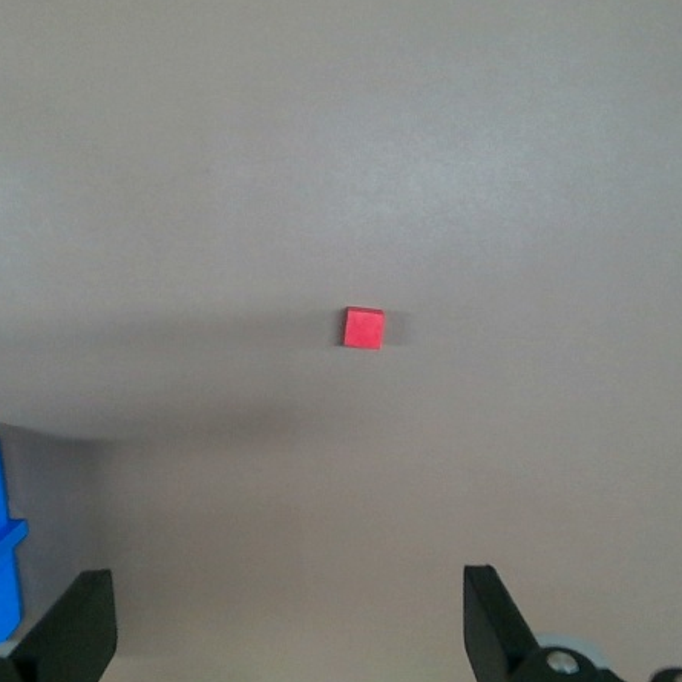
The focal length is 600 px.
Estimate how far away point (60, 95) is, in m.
0.558
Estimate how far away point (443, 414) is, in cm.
61.2
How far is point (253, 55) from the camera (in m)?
0.546
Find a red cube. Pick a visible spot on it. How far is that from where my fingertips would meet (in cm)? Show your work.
Where the fingertips would meet: at (289, 578), depth ~ 16.4 cm
Red cube: at (363, 322), depth ~ 57.2 cm
Forward = object depth - fingertip depth = 57.2 - 16.4 = 40.8 cm
Right of the fingertips ~ 4.5 cm
Down from the fingertips ~ -9.8 cm
Distance = sqrt(forward**2 + right**2 + down**2) = sqrt(40.8**2 + 4.5**2 + (-9.8)**2) = 42.2 cm
